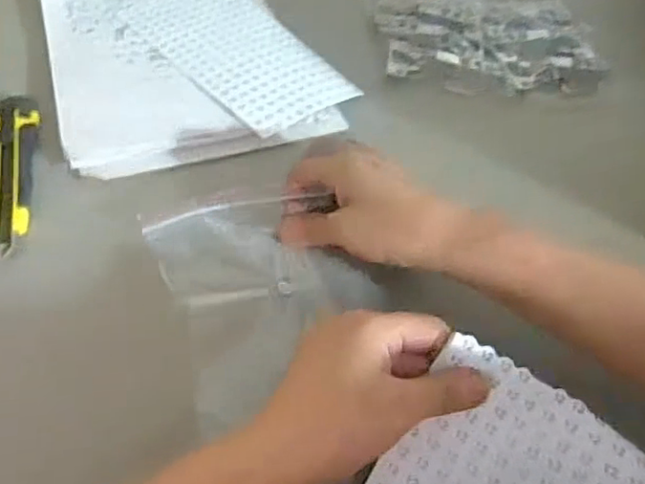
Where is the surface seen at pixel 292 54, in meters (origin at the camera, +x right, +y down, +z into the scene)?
(-0.030, -0.181, 0.558)

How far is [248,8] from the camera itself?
599 millimetres

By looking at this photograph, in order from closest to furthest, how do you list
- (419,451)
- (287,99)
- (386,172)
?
1. (419,451)
2. (386,172)
3. (287,99)

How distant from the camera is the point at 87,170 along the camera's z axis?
1.448 ft

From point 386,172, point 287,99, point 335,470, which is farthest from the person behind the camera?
point 287,99

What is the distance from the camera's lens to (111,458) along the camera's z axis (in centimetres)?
34.3

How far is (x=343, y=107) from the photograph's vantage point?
530mm

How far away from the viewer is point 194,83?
51.3 cm

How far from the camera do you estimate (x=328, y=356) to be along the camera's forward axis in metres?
0.30

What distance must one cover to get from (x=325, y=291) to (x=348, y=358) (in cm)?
10.7

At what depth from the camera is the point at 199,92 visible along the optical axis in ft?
1.66

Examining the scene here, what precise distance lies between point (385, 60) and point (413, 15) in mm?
75

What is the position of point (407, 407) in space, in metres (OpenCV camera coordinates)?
(0.041, 0.081, 0.299)

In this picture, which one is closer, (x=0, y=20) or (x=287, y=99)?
(x=287, y=99)

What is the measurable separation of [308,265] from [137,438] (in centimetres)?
15.9

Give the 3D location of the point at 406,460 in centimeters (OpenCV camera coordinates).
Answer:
(4.5, 11.9, 33.0)

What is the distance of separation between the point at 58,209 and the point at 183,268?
106 mm

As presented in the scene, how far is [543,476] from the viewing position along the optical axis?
327mm

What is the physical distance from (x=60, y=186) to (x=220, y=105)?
14.9cm

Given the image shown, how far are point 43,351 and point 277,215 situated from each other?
0.598 feet

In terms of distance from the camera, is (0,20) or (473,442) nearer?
(473,442)

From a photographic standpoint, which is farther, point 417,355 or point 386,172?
point 386,172

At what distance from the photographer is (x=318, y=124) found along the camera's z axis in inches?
19.88
